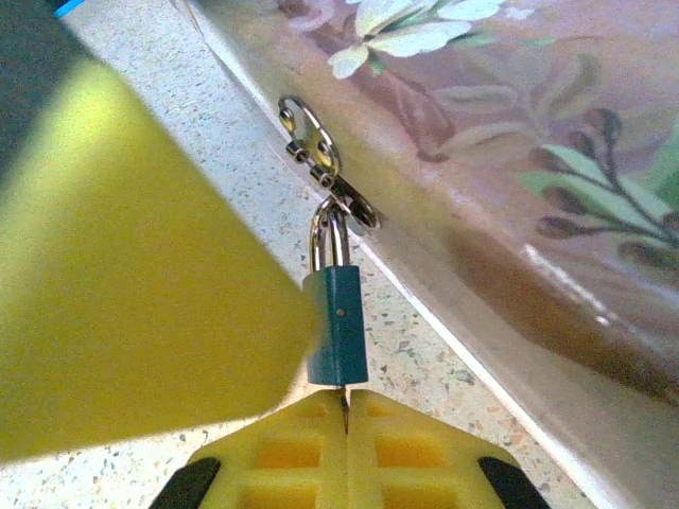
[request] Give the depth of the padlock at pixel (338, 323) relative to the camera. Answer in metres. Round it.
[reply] 0.09 metres.
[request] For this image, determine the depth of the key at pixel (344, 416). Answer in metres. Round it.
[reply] 0.08 metres.
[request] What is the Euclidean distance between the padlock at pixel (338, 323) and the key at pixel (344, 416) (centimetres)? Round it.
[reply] 2 centimetres.
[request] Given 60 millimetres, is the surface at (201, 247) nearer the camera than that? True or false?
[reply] True.
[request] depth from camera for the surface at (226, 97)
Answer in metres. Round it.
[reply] 0.25 metres.
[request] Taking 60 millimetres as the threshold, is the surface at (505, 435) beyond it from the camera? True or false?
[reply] True.
